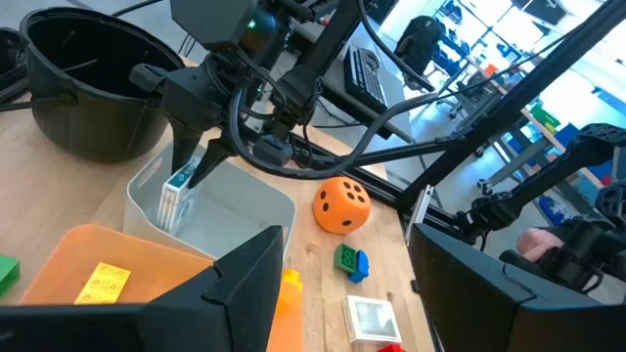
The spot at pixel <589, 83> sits 413.9 cm from the camera.
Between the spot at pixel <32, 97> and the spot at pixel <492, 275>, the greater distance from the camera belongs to the spot at pixel <32, 97>.
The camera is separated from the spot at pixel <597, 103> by 405.9 cm.
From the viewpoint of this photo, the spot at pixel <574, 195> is 351.0 cm away.
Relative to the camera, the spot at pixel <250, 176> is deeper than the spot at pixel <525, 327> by 40.1 cm.
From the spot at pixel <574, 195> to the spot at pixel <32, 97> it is 451.7 cm.
